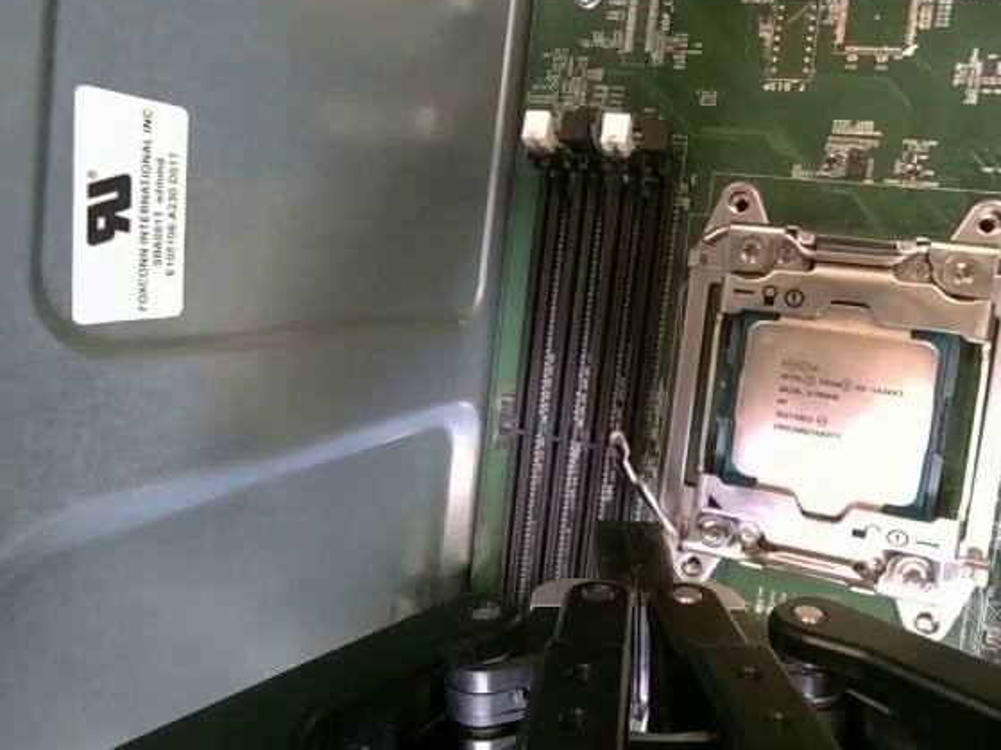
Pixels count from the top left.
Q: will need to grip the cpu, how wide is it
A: About 43mm across.
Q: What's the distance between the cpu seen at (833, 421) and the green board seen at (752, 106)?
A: Roughly 78mm.
